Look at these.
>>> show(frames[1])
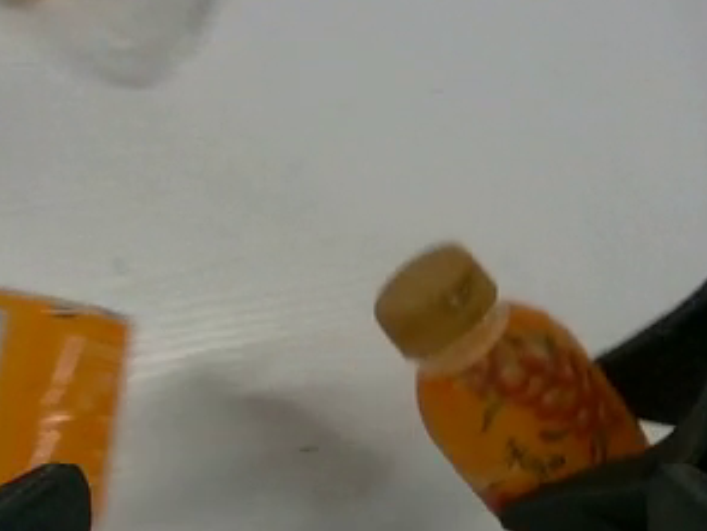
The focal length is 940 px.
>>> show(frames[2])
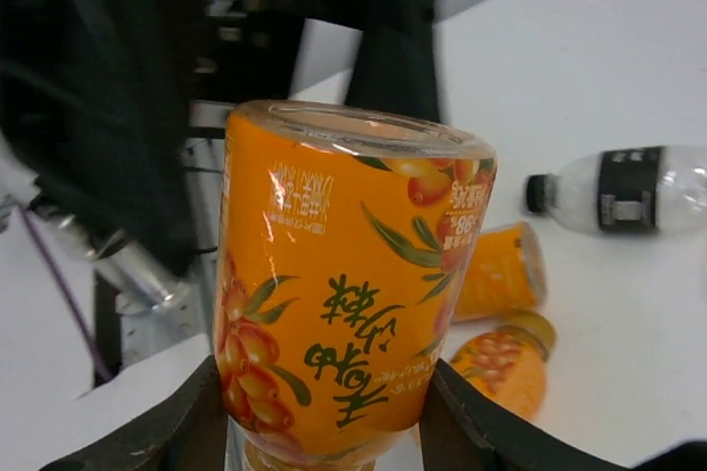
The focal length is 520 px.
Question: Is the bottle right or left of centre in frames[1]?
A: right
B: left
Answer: A

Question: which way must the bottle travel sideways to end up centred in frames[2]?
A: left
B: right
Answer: A

